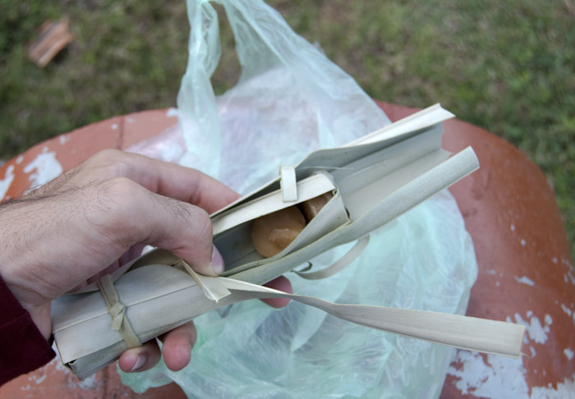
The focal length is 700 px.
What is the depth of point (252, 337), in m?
0.439
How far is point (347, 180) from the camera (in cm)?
41.4
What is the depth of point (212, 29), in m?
0.451
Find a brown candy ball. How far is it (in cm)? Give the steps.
Location: (277, 231)
Edge pixels: (255, 246), (301, 213)
Apparent size = sqrt((301 - 255)^2 + (246 - 213)^2) = 57 px
True size ≈ 3.2 cm
Depth = focal length * true size / apparent size = 700 * 3.2 / 57 = 39.3 cm
